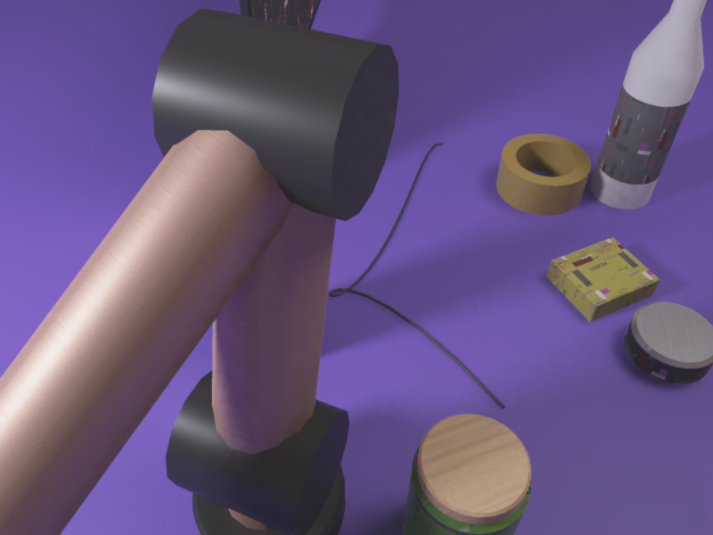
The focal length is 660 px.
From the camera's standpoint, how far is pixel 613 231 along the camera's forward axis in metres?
0.814

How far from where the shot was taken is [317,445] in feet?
1.467

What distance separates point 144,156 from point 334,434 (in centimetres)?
58.6

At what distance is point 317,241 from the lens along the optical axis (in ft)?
1.247

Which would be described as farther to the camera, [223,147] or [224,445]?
[224,445]

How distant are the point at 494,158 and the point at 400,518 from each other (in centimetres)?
53.5

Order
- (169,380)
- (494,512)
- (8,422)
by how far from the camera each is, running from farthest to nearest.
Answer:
(494,512)
(169,380)
(8,422)

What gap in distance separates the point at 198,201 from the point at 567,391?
0.457 meters

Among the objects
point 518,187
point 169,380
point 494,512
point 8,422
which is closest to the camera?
point 8,422

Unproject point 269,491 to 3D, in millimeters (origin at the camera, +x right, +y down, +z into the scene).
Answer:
(-59, 151, 445)

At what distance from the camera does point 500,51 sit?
1137mm

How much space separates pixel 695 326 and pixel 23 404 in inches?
23.92

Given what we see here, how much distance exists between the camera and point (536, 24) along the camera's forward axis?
120.9 cm

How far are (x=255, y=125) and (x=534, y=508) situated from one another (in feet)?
1.375

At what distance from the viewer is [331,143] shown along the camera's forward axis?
1.024 feet

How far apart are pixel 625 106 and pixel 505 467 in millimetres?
498

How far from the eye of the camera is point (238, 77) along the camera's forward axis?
1.064ft

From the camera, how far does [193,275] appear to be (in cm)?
33.1

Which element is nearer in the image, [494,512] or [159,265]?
[159,265]

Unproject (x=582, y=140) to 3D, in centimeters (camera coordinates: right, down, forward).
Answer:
(32.5, -18.3, 95.1)

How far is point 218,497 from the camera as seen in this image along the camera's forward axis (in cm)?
46.6

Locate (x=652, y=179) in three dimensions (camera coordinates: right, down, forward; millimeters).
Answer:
(366, -108, 816)
